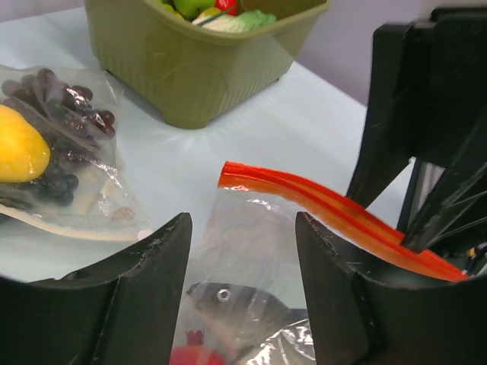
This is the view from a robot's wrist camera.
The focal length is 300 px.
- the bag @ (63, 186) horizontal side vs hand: left
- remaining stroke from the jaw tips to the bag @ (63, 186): 0.12 metres
